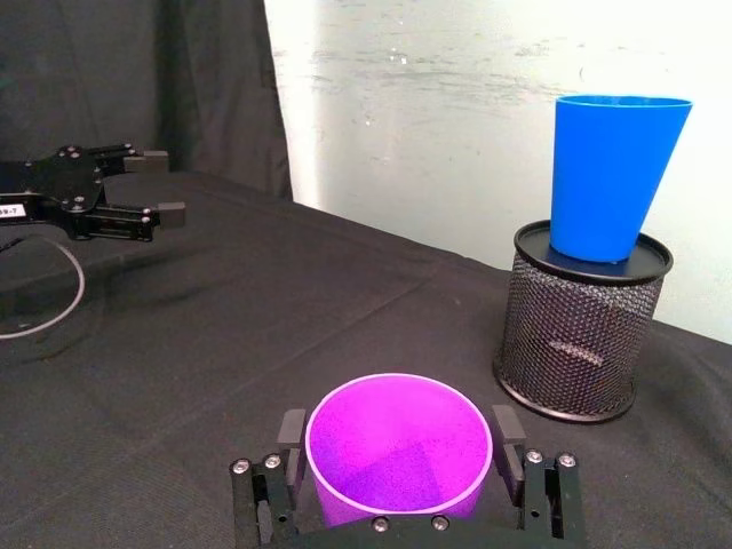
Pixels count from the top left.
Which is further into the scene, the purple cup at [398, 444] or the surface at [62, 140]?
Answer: The surface at [62, 140] is the more distant one.
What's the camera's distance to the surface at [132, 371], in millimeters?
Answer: 311 mm from the camera.
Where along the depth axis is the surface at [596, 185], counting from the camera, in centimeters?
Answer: Roughly 23 cm.
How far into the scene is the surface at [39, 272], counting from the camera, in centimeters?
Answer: The depth is 45 cm.
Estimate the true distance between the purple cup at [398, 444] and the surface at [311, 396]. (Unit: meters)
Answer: The distance is about 0.13 m.
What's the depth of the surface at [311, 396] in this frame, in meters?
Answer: I'd say 0.29 m.
